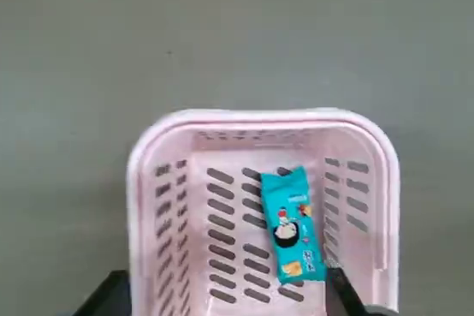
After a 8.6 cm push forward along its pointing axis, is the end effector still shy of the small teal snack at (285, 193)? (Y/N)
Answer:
Y
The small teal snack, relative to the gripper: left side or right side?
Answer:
right
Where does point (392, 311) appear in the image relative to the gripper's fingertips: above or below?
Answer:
below
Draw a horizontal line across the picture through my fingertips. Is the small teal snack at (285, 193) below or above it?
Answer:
above
